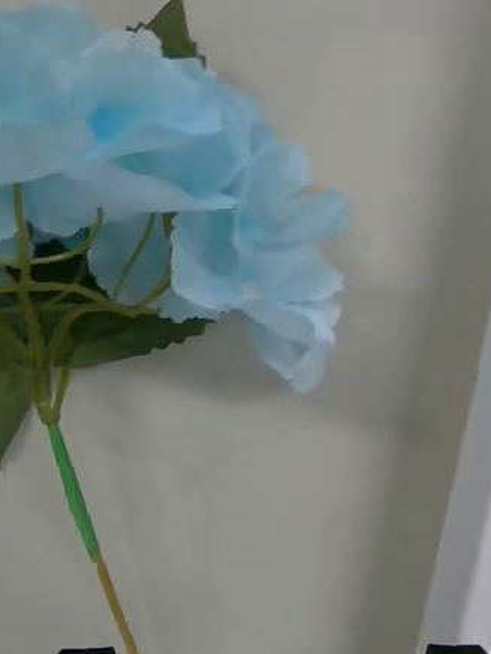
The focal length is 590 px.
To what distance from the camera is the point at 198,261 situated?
144 millimetres

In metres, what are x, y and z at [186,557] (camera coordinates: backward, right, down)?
(-0.204, -0.021, 0.082)

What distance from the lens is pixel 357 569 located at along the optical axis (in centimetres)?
19.9

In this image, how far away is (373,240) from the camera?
0.194 metres

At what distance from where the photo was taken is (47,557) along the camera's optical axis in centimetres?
20.7

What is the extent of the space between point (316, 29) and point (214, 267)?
0.097m

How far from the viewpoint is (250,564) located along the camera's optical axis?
0.202 metres

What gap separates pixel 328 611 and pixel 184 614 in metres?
0.052

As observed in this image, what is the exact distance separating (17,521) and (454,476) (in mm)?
155

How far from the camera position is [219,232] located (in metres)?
0.147

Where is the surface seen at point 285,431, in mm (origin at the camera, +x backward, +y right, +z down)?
(-199, 14, 36)

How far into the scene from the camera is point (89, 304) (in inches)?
7.46

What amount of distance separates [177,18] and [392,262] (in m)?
0.104

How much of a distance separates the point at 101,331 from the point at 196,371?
0.035m

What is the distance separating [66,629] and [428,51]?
23.4cm

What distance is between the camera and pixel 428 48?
19.0cm

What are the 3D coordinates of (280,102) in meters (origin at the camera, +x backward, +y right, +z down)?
(-0.194, 0.011, -0.072)

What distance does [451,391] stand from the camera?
0.637 ft
